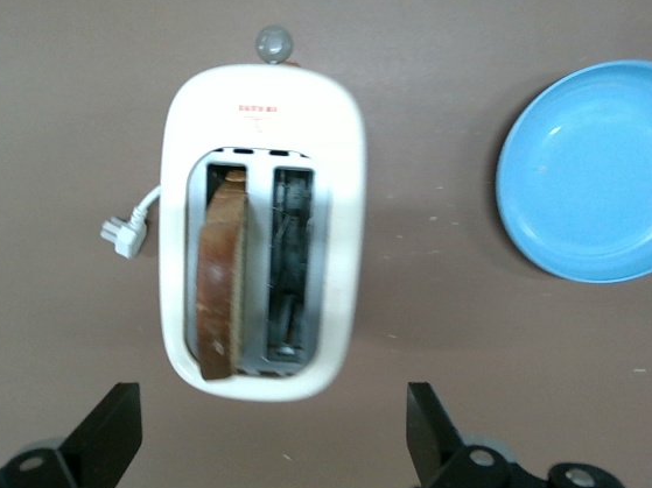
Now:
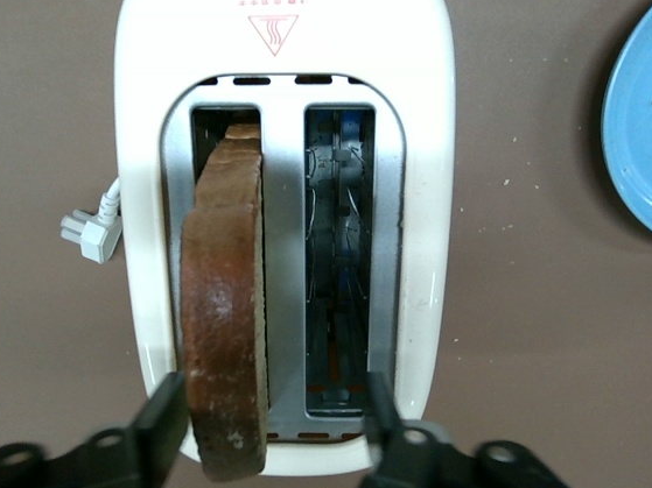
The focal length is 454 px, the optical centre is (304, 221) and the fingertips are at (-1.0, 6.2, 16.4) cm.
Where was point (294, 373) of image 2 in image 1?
[258, 331]
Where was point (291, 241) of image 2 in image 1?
[261, 247]
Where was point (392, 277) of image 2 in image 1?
[320, 272]
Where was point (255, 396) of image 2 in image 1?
[230, 323]
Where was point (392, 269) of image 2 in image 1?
[320, 267]
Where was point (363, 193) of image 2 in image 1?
[305, 221]
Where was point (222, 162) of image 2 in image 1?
[222, 197]
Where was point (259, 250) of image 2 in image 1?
[239, 248]
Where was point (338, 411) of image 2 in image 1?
[286, 359]
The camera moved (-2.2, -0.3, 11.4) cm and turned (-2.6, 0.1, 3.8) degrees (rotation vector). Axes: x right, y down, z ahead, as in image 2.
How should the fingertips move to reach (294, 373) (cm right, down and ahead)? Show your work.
Match in image 1: (258, 331)
Lens distortion: small
With the camera's turn undone = (258, 331) rotated by (2.6, -0.1, -3.8) degrees = (264, 312)
Shift in y = 312 − 373 = -61 px
Pixels from centre = 312 − 221 = 91 px
Depth = (focal length × move down − pixels from centre × move ahead) ÷ shift = (454 × (-0.3) − 91 × 11.4) ÷ (-61) = (-136.2 − 1037.4) ÷ (-61) = -1173.6 ÷ (-61) = 19.2 cm
Right of the camera = (x − centre x) × depth ÷ focal length = (294 − 304) × 19.2 ÷ 454 = -0.4 cm
Down from the camera = (y − centre y) × depth ÷ focal length = (373 − 221) × 19.2 ÷ 454 = 6.4 cm
Offset = (right, down, depth) − fingertips = (-0.4, 6.4, 19.2) − (-1.0, 6.2, 16.4) = (0.6, 0.2, 2.8) cm
Would the fingertips close on that exact spot? no
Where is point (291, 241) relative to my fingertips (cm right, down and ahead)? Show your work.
Match in image 1: (261, 247)
Lens distortion: small
With the camera's turn undone = (261, 247) rotated by (2.6, -0.1, -3.8) degrees = (261, 229)
Shift in x = 261 − 291 = -30 px
Pixels from centre = 261 − 304 = -43 px
Depth = (focal length × move right − pixels from centre × move ahead) ÷ shift = (454 × (-2.2) − (-43) × 11.4) ÷ (-30) = (-998.8 − (-490.2)) ÷ (-30) = -508.6 ÷ (-30) = 17.0 cm
Right of the camera = (x − centre x) × depth ÷ focal length = (291 − 304) × 17.0 ÷ 454 = -0.5 cm
Down from the camera = (y − centre y) × depth ÷ focal length = (241 − 221) × 17.0 ÷ 454 = 0.7 cm
Offset = (right, down, depth) − fingertips = (-0.5, 0.7, 17.0) − (-1.0, 6.2, 16.4) = (0.5, -5.5, 0.6) cm
Would the fingertips close on that exact spot? no
